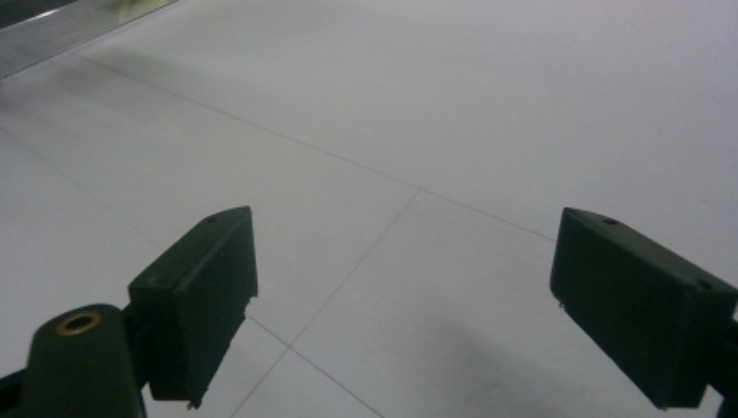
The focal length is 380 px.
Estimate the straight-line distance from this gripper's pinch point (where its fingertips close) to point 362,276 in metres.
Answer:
0.047

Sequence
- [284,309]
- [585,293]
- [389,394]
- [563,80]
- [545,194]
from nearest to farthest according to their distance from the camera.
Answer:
[585,293] < [389,394] < [284,309] < [545,194] < [563,80]

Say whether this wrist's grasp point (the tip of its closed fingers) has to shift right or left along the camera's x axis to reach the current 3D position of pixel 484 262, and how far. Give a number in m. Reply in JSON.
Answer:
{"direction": "right", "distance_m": 0.038}

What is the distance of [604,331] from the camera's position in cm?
8.1

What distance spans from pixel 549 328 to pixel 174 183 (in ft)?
0.637

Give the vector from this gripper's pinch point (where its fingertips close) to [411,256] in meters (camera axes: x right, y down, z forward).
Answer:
(0.009, 0.013, 0.044)

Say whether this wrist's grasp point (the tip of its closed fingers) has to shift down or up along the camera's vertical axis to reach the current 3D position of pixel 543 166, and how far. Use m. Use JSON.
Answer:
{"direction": "up", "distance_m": 0.027}

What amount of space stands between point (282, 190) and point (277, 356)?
8.6 centimetres

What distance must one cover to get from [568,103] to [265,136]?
0.177 m

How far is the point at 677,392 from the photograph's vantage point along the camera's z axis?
0.217 feet

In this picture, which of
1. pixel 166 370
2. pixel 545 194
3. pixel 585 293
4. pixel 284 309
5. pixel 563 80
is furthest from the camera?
pixel 563 80

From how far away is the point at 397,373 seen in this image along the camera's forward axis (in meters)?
0.126

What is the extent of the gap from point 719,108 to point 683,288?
19.9 centimetres

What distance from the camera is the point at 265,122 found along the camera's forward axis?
0.782 ft

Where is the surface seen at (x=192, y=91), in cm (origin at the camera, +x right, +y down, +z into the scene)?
(-13.0, -8.7, 27.9)

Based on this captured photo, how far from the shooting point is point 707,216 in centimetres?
15.2

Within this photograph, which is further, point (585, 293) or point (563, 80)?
point (563, 80)

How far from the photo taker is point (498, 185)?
17.8 centimetres

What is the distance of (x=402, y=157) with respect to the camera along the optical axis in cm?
20.0

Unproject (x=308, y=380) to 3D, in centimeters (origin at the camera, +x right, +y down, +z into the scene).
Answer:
(-2.0, 5.8, 12.7)

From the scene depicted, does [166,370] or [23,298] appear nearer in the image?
[166,370]

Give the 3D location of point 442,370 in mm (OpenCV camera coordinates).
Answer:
(25, 53, 125)

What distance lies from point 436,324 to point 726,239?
4.63 inches

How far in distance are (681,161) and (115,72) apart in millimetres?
399

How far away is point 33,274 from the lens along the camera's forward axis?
17.5 cm

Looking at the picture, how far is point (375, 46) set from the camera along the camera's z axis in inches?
11.53

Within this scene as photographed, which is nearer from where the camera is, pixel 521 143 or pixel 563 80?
pixel 521 143
